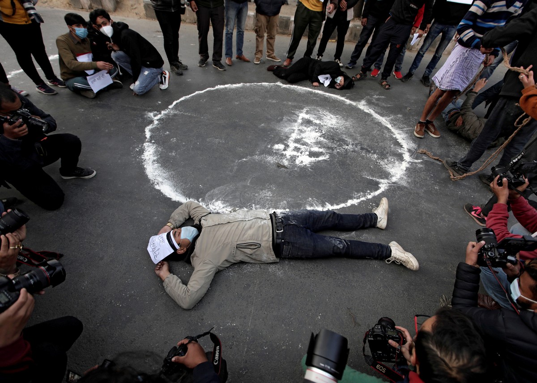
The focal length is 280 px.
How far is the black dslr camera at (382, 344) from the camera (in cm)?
183.9
